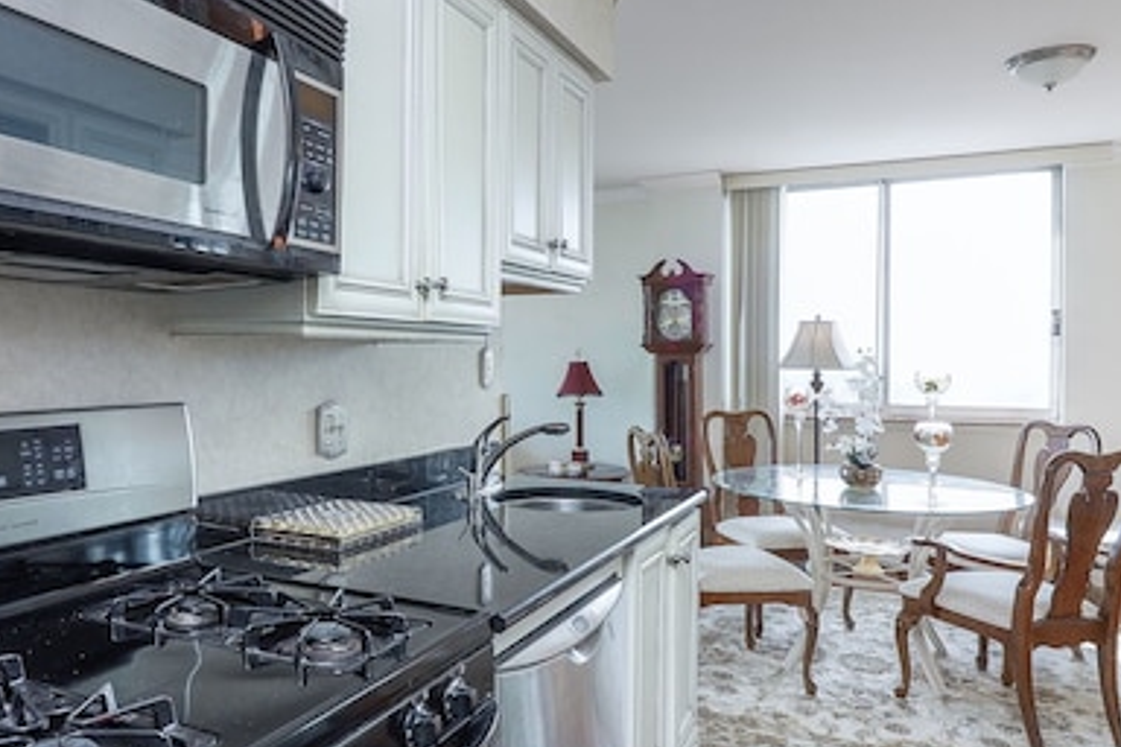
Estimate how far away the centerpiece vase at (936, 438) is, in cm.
372.9
